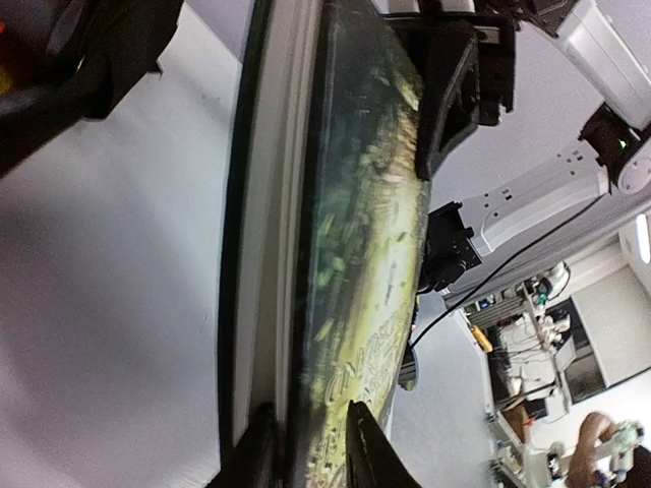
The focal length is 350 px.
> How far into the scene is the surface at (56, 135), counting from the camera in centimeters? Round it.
Approximately 20 centimetres.
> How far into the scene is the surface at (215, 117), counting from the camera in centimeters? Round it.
Approximately 37 centimetres.
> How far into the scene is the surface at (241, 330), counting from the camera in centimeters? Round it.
Approximately 7 centimetres.
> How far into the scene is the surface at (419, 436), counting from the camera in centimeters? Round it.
Approximately 39 centimetres.
